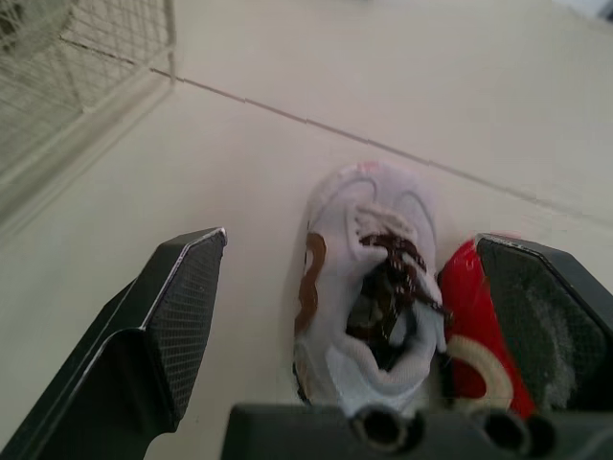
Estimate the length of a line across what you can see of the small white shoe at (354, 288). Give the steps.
True span ≈ 6.7 cm
Endpoints: (300, 288), (438, 288)
Apparent span = 438 − 300 = 138 px
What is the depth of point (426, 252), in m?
0.202
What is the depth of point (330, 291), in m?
0.160
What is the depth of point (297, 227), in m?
0.232
